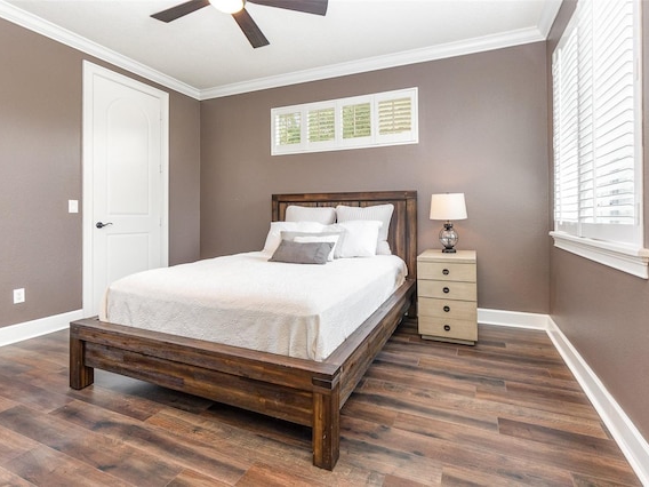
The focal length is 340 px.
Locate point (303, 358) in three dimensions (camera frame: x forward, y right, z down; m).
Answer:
(1.52, -0.09, 0.51)

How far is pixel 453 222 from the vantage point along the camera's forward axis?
3355 mm

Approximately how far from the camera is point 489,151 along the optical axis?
125 inches

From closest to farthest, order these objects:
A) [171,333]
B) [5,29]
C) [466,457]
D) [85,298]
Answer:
[466,457], [171,333], [5,29], [85,298]

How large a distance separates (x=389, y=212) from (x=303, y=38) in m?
1.85

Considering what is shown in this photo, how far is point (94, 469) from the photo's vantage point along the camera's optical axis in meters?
1.44

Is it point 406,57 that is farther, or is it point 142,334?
point 406,57

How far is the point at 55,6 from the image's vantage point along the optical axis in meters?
2.85

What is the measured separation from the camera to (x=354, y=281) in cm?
203

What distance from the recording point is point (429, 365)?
2.34 metres

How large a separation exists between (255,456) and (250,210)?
3.29 m

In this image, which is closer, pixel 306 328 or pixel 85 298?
pixel 306 328

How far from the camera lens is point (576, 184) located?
2128 mm

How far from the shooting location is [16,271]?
2.98m

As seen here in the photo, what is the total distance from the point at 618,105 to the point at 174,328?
8.05ft

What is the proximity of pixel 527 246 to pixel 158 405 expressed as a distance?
316 centimetres

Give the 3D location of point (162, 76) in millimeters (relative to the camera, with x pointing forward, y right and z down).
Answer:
(4124, -1917, -1997)

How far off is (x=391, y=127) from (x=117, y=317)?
2.99 m

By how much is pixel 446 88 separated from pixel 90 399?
12.4 feet

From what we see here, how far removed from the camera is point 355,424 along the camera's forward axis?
5.52 feet

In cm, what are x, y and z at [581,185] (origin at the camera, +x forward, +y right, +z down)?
(201, 159, -36)

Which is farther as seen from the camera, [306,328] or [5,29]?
[5,29]

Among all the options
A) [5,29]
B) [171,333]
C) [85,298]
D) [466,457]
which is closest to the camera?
[466,457]
